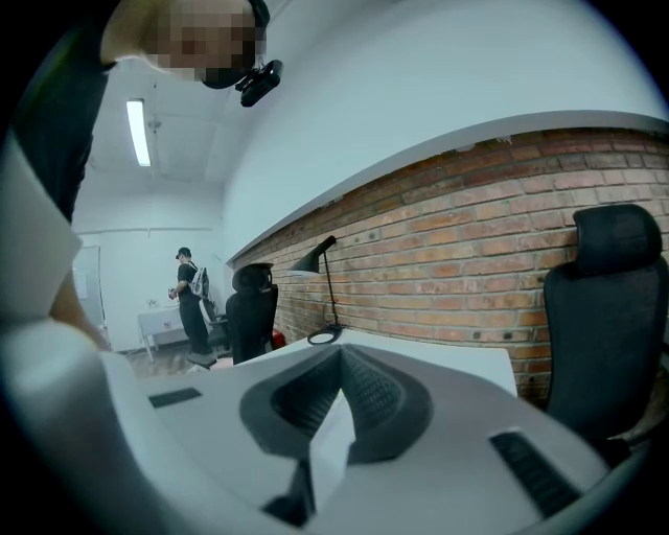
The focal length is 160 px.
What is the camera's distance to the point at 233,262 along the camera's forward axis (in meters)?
2.67

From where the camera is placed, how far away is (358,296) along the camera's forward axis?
766 mm

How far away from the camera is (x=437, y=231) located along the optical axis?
1.650ft

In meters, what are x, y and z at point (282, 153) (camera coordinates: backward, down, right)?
(-0.939, -0.802, -0.395)

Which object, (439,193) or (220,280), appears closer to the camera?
(439,193)

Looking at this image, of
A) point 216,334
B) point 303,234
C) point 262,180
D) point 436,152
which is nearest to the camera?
point 436,152

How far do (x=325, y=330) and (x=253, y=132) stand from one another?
7.574 feet

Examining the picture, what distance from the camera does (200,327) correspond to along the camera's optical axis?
5.648 feet

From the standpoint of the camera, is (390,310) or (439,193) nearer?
(439,193)

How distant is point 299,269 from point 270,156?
1100mm

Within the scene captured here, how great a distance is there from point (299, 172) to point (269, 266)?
0.60 m

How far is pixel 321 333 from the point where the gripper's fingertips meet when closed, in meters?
0.72

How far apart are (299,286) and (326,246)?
0.47 metres

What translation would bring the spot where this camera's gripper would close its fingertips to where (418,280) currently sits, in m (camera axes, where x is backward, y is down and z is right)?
(-0.455, 0.003, 0.313)

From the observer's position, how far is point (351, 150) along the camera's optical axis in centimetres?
55.7

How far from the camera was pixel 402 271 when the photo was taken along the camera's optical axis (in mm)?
604

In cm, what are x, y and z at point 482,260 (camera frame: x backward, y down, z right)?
(-40.6, -1.7, 46.8)

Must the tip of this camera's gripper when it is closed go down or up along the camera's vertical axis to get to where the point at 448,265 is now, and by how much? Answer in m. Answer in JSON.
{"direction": "up", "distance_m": 0.053}

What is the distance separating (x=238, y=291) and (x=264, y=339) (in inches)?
15.35

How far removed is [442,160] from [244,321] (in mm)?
1181

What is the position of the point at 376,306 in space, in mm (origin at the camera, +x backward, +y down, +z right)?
(-695, 186, 175)

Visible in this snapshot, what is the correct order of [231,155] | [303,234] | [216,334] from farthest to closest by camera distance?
[231,155], [216,334], [303,234]

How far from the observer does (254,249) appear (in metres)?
1.78

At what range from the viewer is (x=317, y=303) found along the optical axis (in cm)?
99.1

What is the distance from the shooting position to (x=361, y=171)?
0.54 metres

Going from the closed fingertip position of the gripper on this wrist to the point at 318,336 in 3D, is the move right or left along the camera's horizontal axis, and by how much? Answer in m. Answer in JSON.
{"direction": "left", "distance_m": 0.093}

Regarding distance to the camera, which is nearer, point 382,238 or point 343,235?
point 382,238
